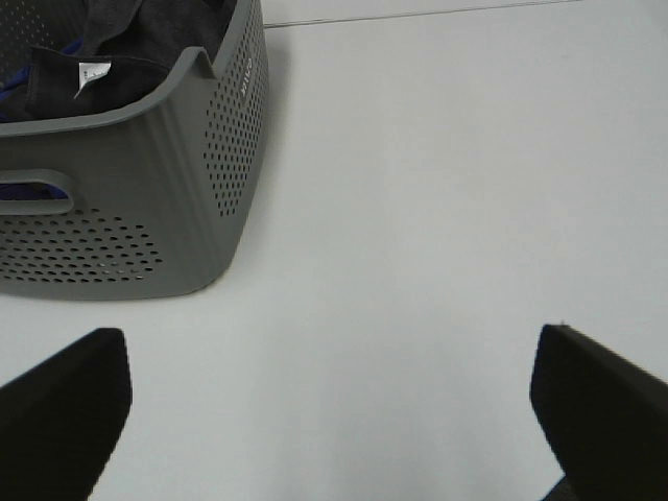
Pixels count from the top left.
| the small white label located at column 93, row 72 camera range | 0.435 m |
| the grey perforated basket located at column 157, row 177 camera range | 0.316 m |
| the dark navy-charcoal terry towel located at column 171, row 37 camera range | 0.504 m |
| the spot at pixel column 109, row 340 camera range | 0.109 m |
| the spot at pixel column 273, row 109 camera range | 0.579 m |
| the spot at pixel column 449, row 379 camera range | 0.369 m |
